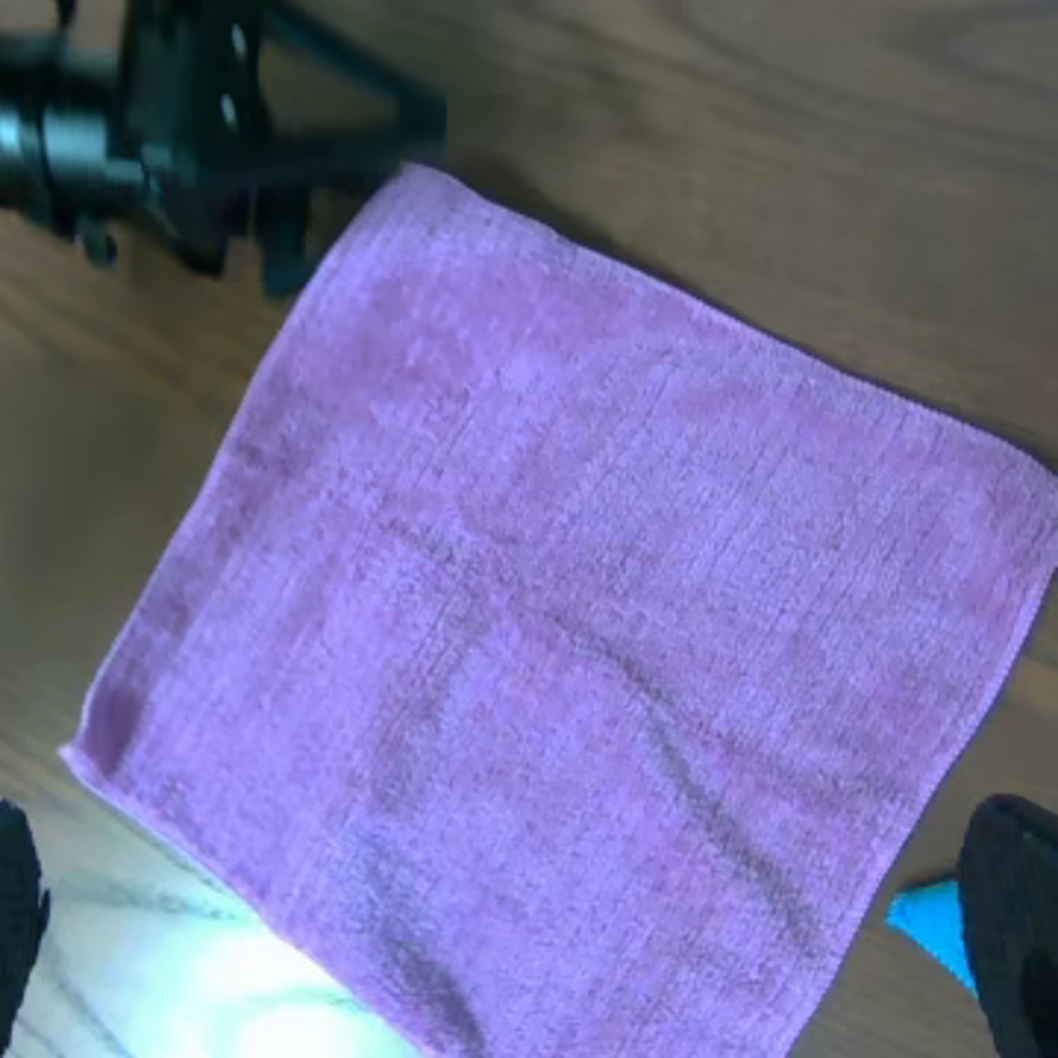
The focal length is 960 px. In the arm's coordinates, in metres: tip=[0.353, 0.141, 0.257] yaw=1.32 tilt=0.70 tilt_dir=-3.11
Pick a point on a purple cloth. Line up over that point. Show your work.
Purple cloth: pixel (556, 671)
Going straight down, the gripper lands at: (654, 792)
Gap right in the image ≈ -0.035 m
Gap up in the image ≈ 0.044 m
Image right, in the arm's axes = (cos(yaw), sin(yaw)) = (cos(1.32), sin(1.32)) = (0.248, 0.969)
Image up, in the arm's axes = (-sin(yaw), cos(yaw)) = (-0.969, 0.248)
Move = gap right × image right + gap up × image up = -0.035 × (0.248, 0.969) + 0.044 × (-0.969, 0.248) = (-0.051, -0.023) m
New position = tip + move = (0.353, 0.141) + (-0.051, -0.023) = (0.302, 0.118) m
Distance to move = √((-0.051)² + (-0.023)²) = 0.056 m
Lined up to begin with (within 0.02 m)? 0.056 ≥ 0.02, so no
